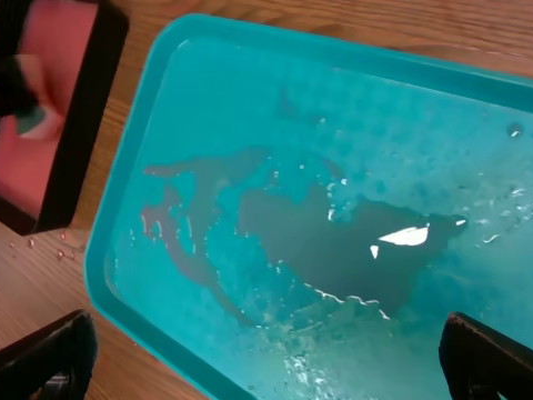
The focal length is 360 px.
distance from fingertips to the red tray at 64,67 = 44 cm
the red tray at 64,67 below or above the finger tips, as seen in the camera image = above
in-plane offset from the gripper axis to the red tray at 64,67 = left 24 cm, up 4 cm
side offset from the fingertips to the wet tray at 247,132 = left 2 cm
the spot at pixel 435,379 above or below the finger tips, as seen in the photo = below
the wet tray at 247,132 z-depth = 31 cm
